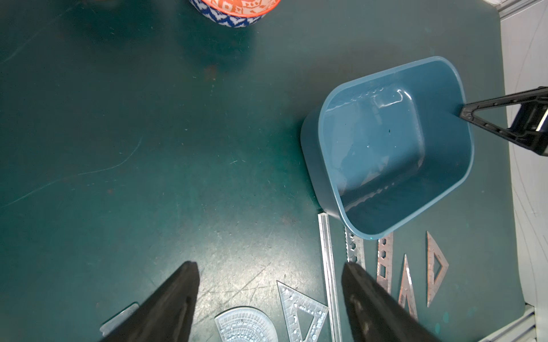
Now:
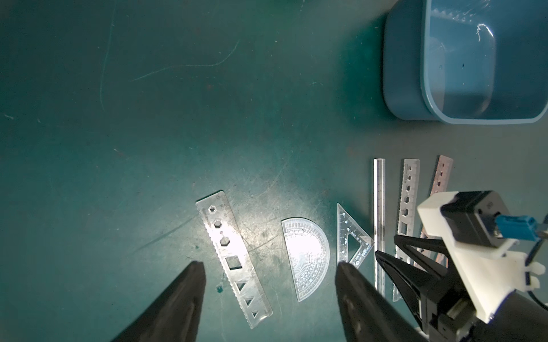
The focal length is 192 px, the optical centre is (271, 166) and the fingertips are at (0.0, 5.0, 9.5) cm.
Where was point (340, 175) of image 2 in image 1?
[277, 247]
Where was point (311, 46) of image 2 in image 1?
[227, 126]
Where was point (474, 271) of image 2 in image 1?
out of view
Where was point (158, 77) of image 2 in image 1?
[42, 195]
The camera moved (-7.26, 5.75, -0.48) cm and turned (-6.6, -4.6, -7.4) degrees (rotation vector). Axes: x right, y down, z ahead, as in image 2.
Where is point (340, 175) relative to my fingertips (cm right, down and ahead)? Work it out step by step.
In image 1: (277, 247)
Lens distortion: small
Without the rotation = (277, 247) rotated by (6.6, 4.6, 7.4) degrees = (283, 223)
Disparity in x = 283 − 340 = -57 px
Pixels from centre = 283 − 271 = 12 px
Depth = (focal length × move right − pixels from centre × move ahead) / disparity = (192 × (-7.26) − 12 × (-0.48)) / (-57) = (-1393.92 − (-5.76)) / (-57) = -1388.16 / (-57) = 24.4 cm
Right of the camera = (x − centre x) × depth / focal length = (340 − 271) × 24.4 / 192 = 8.8 cm
Down from the camera = (y − centre y) × depth / focal length = (175 − 166) × 24.4 / 192 = 1.1 cm
Offset = (right, down, depth) − fingertips = (8.8, 1.1, 24.4) − (0.0, 5.0, 9.5) = (8.8, -3.9, 14.9) cm
Would closing now pinch that exact spot? no
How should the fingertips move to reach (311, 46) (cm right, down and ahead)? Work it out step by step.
In image 1: (227, 126)
Lens distortion: small
Without the rotation = (227, 126) rotated by (6.6, 4.6, 7.4) degrees = (249, 99)
Disparity in x = 249 − 311 = -62 px
Pixels from centre = 249 − 271 = -22 px
Depth = (focal length × move right − pixels from centre × move ahead) / disparity = (192 × (-7.26) − (-22) × (-0.48)) / (-62) = (-1393.92 − 10.56) / (-62) = -1404.48 / (-62) = 22.7 cm
Right of the camera ≈ 4.7 cm
Down from the camera ≈ -13.3 cm
Offset = (right, down, depth) − fingertips = (4.7, -13.3, 22.7) − (0.0, 5.0, 9.5) = (4.7, -18.3, 13.2) cm
Would closing now pinch that exact spot? no
